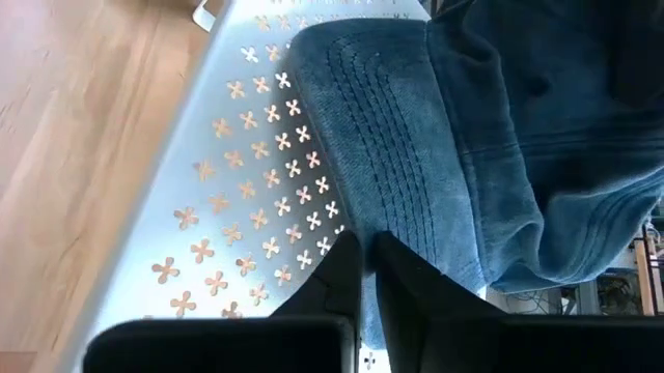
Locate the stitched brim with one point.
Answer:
[389, 155]

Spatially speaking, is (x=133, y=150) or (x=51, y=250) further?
(x=133, y=150)

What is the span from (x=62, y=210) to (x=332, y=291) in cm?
19.0

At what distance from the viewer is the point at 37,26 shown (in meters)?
0.188

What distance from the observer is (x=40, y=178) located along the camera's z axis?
178 mm

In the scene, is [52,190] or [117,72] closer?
[52,190]

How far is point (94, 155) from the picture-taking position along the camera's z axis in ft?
0.644

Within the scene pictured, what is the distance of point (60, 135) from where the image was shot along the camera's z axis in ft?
0.613

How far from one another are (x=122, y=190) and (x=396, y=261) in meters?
0.191

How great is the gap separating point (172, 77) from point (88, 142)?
0.233 ft

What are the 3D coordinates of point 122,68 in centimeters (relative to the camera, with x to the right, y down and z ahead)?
(-13.8, -7.6, 21.4)

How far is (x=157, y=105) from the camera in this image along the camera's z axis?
8.85 inches

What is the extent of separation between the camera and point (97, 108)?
20.1 centimetres

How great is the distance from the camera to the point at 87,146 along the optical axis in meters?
0.195

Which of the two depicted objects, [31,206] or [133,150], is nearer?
[31,206]

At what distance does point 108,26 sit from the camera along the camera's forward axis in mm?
212

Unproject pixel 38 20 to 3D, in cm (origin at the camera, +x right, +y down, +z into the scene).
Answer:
(-16.9, -9.5, 18.9)

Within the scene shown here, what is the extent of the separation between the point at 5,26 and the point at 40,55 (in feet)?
0.059
